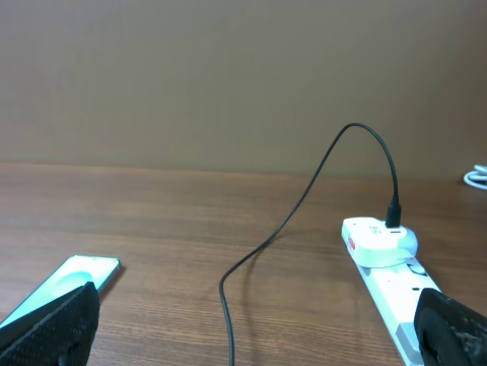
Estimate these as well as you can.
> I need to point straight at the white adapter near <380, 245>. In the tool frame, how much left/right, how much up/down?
Move the gripper 5.1 in to the right and 5.3 in down.
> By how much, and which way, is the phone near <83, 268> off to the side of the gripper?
7.9 in to the left.
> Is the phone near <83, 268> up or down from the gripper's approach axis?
For pointing at the phone near <83, 268>, the required vertical shift in the gripper frame is down.
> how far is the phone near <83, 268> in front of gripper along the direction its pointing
8.9 in from the fingertips.
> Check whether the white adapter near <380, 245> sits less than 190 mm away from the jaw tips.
no
